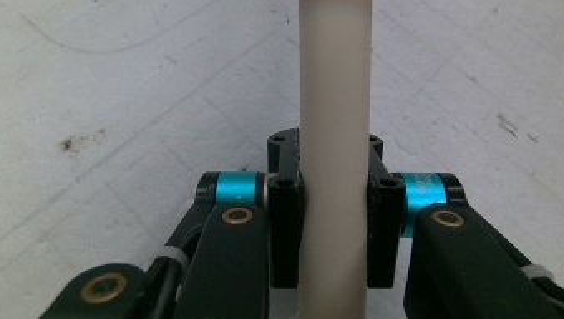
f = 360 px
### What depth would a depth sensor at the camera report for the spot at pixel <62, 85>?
115 mm

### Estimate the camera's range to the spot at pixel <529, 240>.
114 mm

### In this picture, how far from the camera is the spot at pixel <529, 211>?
117 mm

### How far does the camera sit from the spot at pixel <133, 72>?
120 mm

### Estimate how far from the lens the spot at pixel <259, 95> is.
122 mm

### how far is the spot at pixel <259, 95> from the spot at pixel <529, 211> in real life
97 mm

